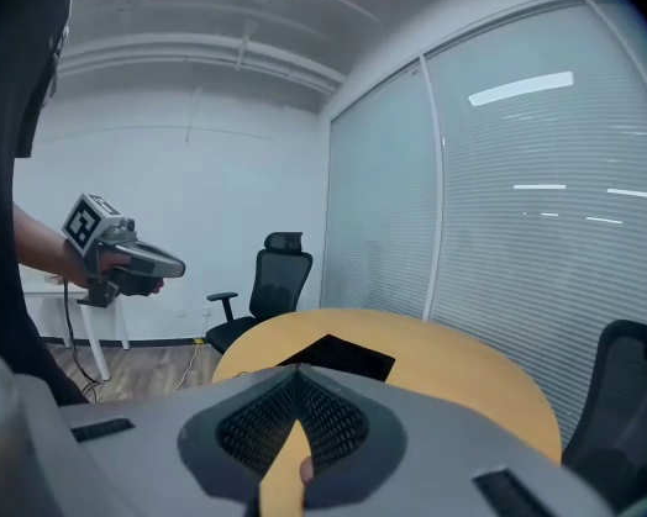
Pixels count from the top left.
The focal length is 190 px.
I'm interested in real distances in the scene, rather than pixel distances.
> Checking: how far is the spot at pixel (282, 175) from the spot at pixel (278, 326)? A rough figure will do.
Straight line: 1.5 m.
> Checking: how far is the spot at pixel (174, 175) from the spot at pixel (277, 297)? A rough figure will do.
Straight line: 1.4 m.
> Checking: how far is the spot at pixel (325, 158) from the spot at pixel (152, 137)? A rough figure will do.
Straight line: 1.6 m.
